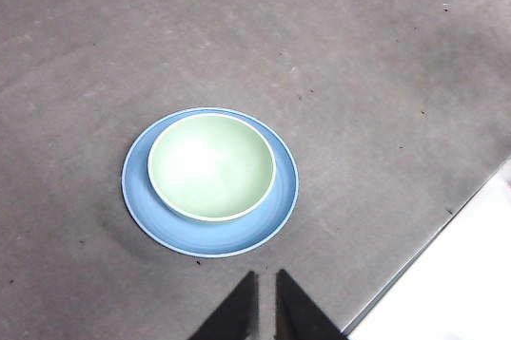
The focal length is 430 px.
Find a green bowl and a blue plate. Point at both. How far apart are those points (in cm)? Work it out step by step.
Green bowl: pixel (210, 160), depth ≈ 53.1 cm
Blue plate: pixel (198, 238), depth ≈ 47.4 cm
Offset in the image plane ≈ 8.9 cm
Depth offset = 53.1 − 47.4 = 5.7 cm
Distance = √(offset in the image plane² + depth offset²) = √(8.9² + 5.7²) = 10.6 cm
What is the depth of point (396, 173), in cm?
56.8
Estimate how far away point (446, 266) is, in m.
0.508
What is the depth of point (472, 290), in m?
0.496
